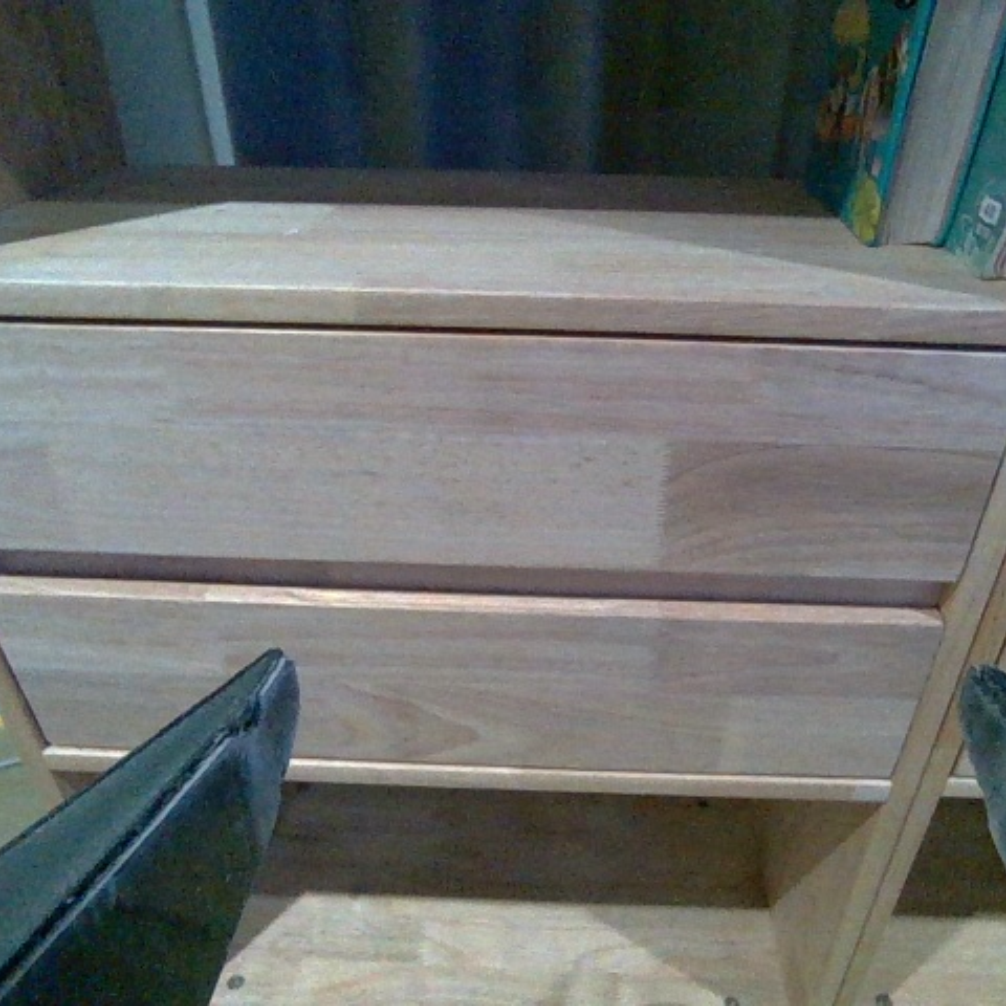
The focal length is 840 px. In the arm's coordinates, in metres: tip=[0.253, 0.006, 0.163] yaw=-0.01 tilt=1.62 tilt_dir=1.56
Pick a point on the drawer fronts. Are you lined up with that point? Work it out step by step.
Drawer fronts: pixel (470, 453)
Spot straight below the gripper: (606, 940)
Gap right in the picture ≈ -0.047 m
Gap up in the picture ≈ 0.308 m
Picture right, in the arm's axes = (cos(yaw), sin(yaw)) = (cos(-0.01), sin(-0.01)) = (1.000, -0.010)
Picture up, in the arm's axes = (-sin(yaw), cos(yaw)) = (0.010, 1.000)
Move = gap right × picture right + gap up × picture up = -0.047 × (1.000, -0.010) + 0.308 × (0.010, 1.000) = (-0.044, 0.308) m
Goal = tip + move = (0.253, 0.006) + (-0.044, 0.308) = (0.209, 0.314) m
Distance to move = √((-0.044)² + 0.308²) = 0.311 m
Lined up (within 0.02 m)? 0.311 ≥ 0.02, so no
